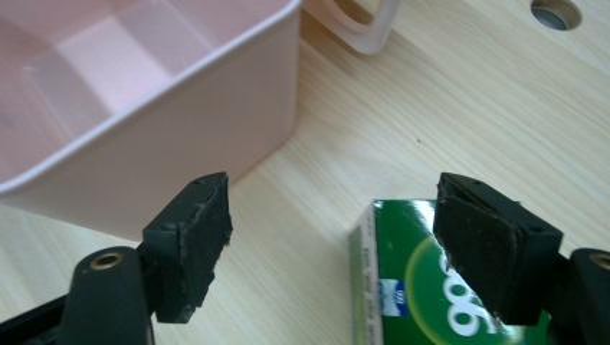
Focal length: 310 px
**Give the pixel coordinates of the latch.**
Not in view

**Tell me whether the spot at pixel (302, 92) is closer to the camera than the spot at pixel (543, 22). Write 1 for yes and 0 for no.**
1

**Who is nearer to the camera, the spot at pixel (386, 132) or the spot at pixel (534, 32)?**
spot at pixel (386, 132)

